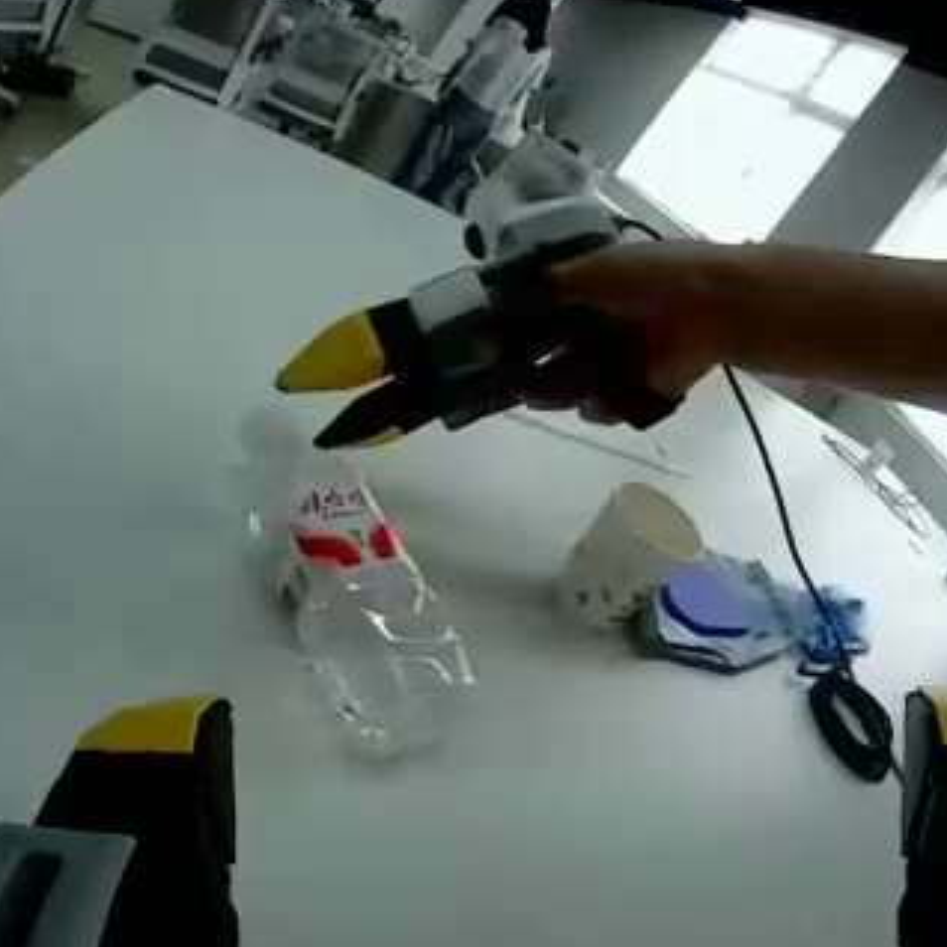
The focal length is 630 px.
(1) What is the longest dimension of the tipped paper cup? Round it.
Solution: It's about 4in long.
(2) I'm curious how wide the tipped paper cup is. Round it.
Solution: About 2in.
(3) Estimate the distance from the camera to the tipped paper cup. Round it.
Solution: Looks like 14in.
